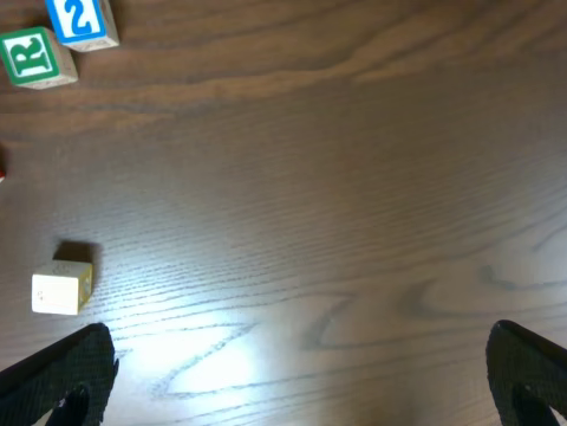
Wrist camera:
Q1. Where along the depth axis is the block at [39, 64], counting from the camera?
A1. Depth: 9.3 inches.

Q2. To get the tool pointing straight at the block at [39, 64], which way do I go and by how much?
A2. Jog 6.3 inches left and 2.2 inches up.

